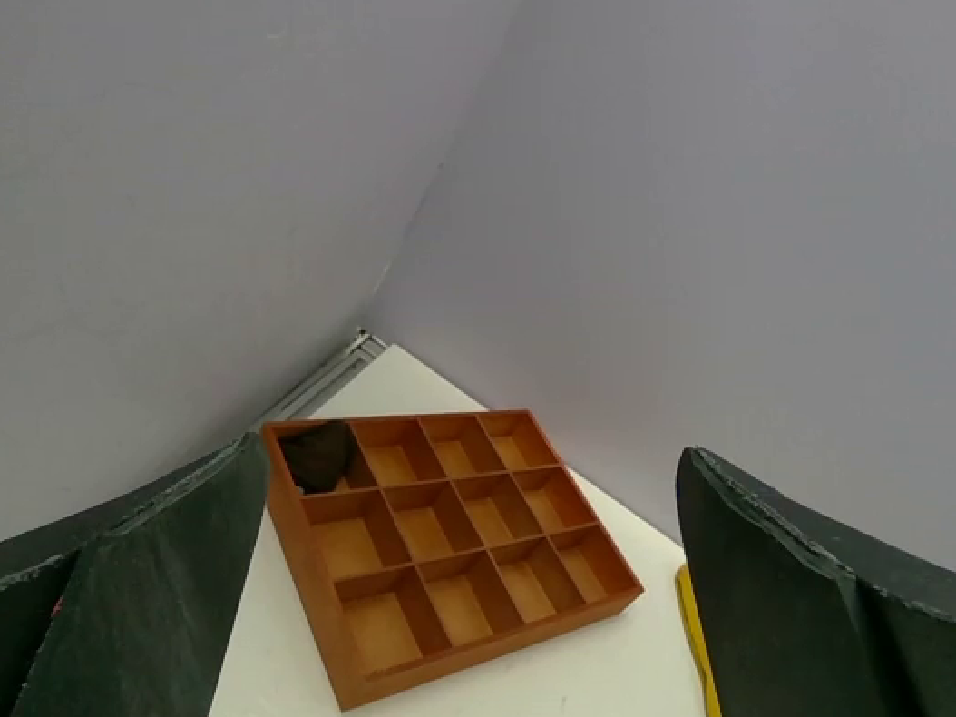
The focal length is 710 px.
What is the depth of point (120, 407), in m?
0.471
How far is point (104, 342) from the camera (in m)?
0.407
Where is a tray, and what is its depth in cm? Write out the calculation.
Location: (456, 550)
Opposite edges: (407, 416), (494, 657)
Size in pixels = sqrt((494 - 407)^2 + (657 - 416)^2) = 256 px
True size: about 26.9 cm
Distance from the camera = focal length * true size / size in pixels = 710 * 26.9 / 256 = 74.6 cm
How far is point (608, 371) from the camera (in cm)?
85.3
